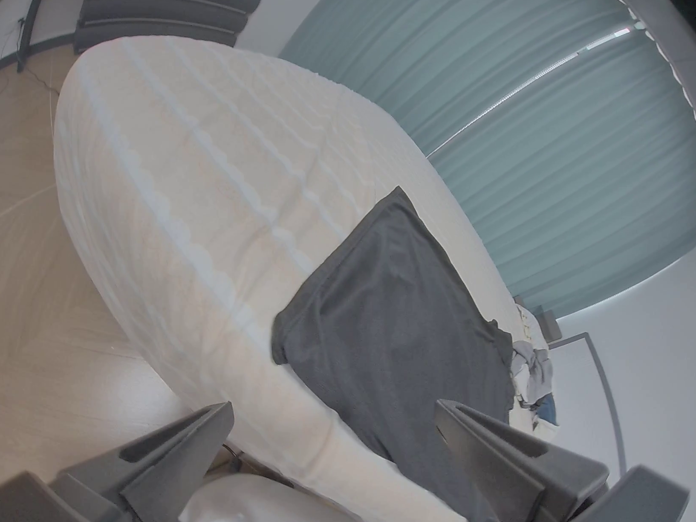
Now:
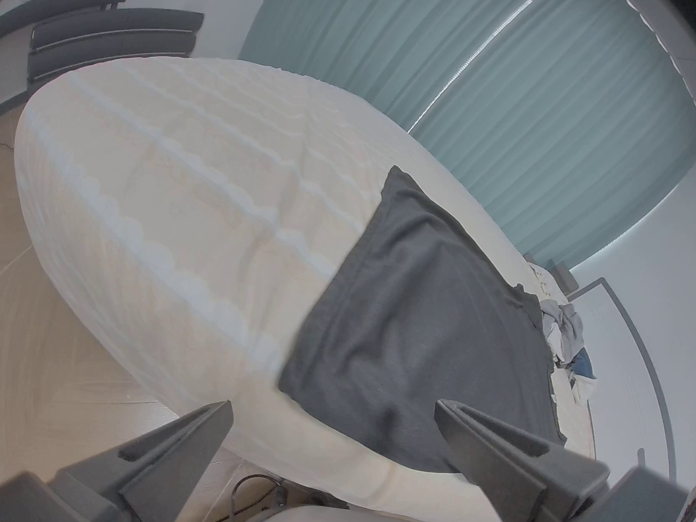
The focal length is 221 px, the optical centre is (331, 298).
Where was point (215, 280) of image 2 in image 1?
[218, 257]
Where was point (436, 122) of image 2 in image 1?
[456, 153]
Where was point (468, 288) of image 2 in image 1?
[436, 311]
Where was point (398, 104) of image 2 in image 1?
[425, 128]
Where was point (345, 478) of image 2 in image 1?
[286, 440]
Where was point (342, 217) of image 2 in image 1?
[332, 227]
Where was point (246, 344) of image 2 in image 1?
[231, 308]
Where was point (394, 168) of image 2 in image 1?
[397, 188]
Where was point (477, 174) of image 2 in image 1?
[484, 210]
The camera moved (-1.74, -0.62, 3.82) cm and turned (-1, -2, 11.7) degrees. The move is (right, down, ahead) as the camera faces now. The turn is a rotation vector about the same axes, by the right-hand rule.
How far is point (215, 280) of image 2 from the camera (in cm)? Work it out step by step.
Same point in image 1: (218, 257)
Lens distortion: too large to triangulate
Depth ≈ 11.6 cm
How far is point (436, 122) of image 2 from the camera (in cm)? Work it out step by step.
Same point in image 1: (456, 153)
Lens distortion: too large to triangulate
Depth ≈ 114.5 cm
